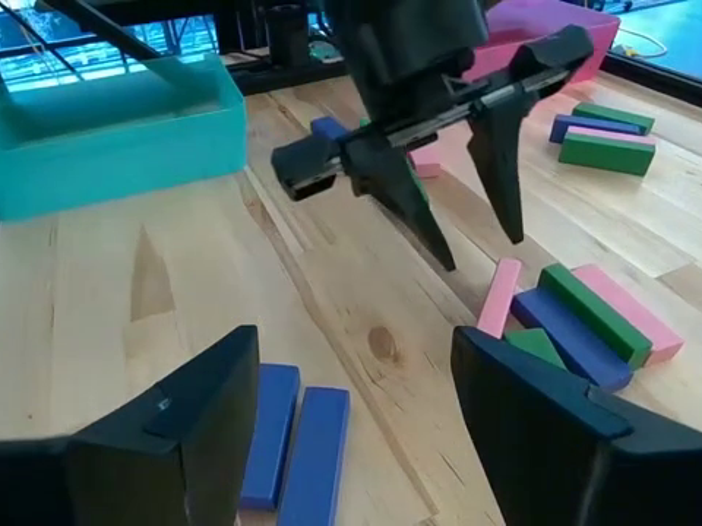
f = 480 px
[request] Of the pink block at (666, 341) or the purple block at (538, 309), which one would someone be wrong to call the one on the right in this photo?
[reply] the purple block
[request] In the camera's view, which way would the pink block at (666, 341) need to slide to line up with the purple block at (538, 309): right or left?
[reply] left
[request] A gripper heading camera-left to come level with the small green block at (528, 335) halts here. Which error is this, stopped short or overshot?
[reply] overshot
